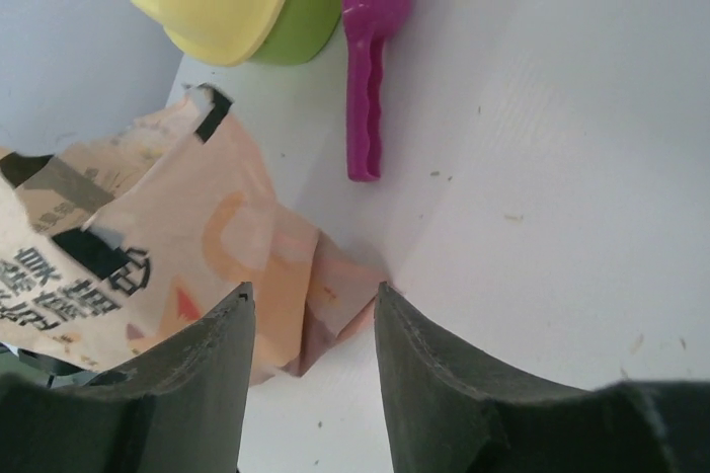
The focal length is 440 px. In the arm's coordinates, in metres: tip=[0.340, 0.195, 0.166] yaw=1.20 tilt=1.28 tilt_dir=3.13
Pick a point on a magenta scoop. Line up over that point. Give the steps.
Magenta scoop: pixel (380, 24)
Where the gripper would land: (525, 312)
Error right in the image ≈ -0.073 m
Error up in the image ≈ 0.220 m
Image right, in the arm's axes = (cos(yaw), sin(yaw)) = (cos(1.20), sin(1.20)) = (0.362, 0.932)
Image up, in the arm's axes = (-sin(yaw), cos(yaw)) = (-0.932, 0.362)
Move = error right × image right + error up × image up = -0.073 × (0.362, 0.932) + 0.220 × (-0.932, 0.362) = (-0.231, 0.012) m
Target = tip + move = (0.340, 0.195) + (-0.231, 0.012) = (0.109, 0.207) m
Length of the move = √((-0.231)² + 0.012²) = 0.231 m
Lined up before the move (within 0.02 m)? 0.231 ≥ 0.02, so no
